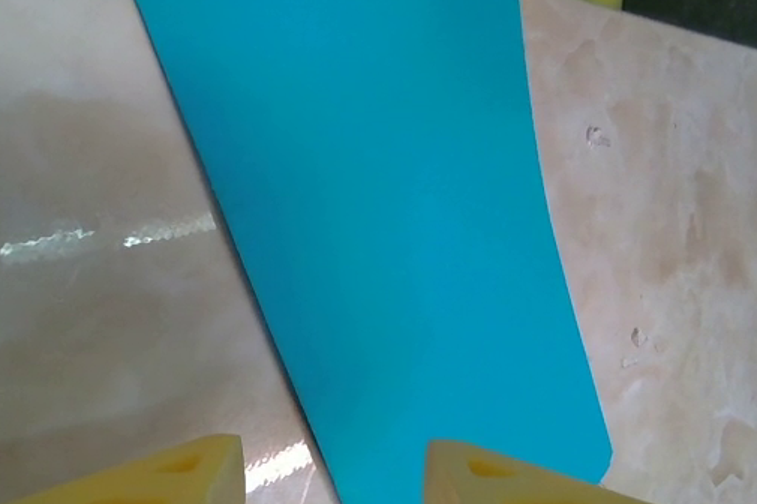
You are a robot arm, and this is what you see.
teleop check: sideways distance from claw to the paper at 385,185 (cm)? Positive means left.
-1.1
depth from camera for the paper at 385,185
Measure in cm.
13.5
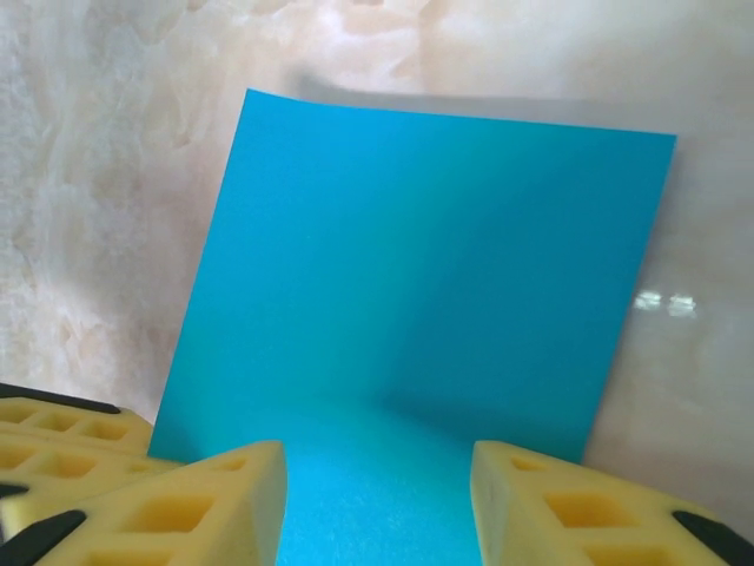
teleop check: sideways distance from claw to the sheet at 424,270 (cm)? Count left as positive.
-0.9
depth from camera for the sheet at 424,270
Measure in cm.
9.6
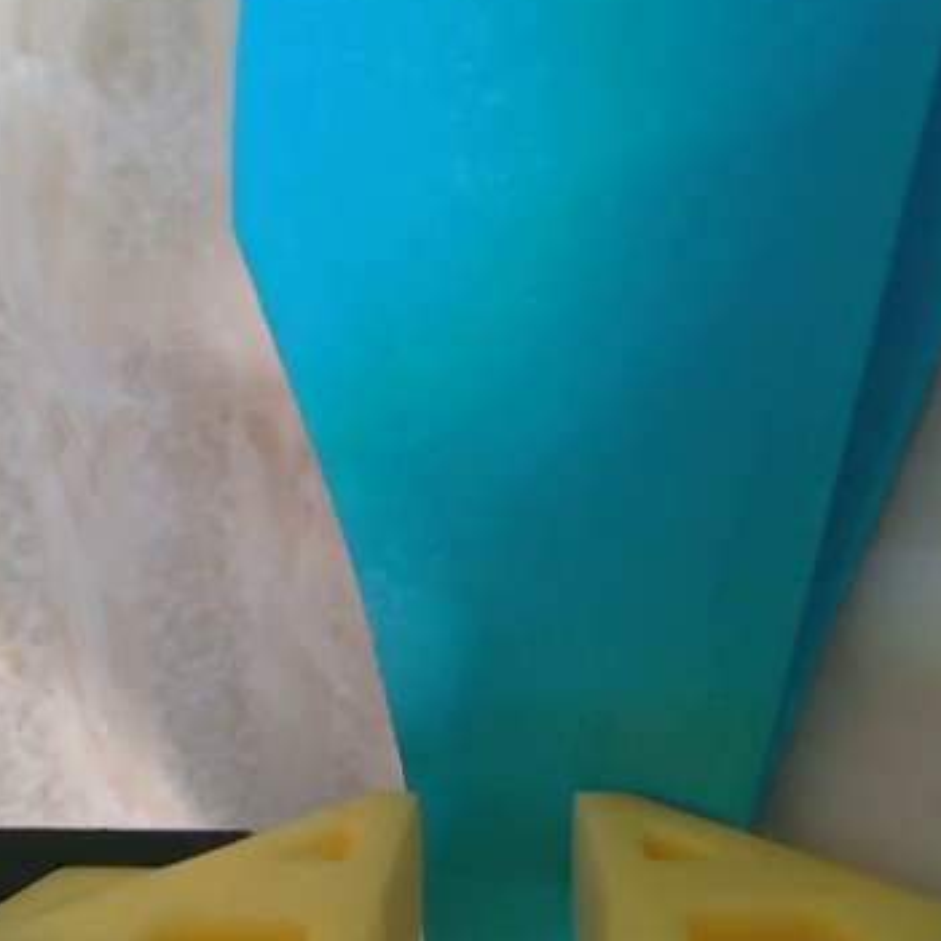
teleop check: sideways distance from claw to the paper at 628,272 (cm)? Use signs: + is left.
-0.9
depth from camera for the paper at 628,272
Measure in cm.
7.7
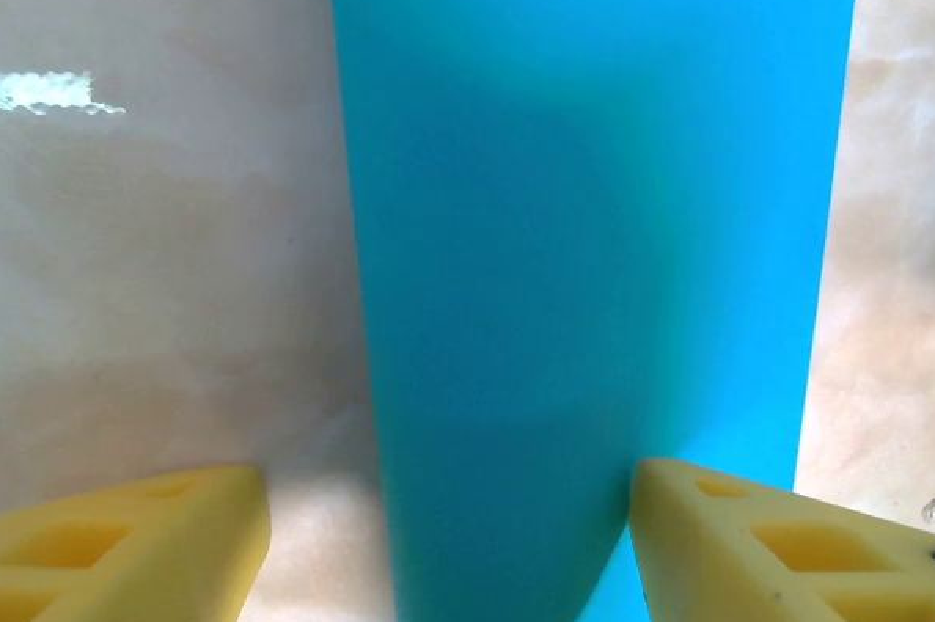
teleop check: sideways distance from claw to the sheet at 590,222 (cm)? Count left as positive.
-2.1
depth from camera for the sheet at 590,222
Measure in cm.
9.0
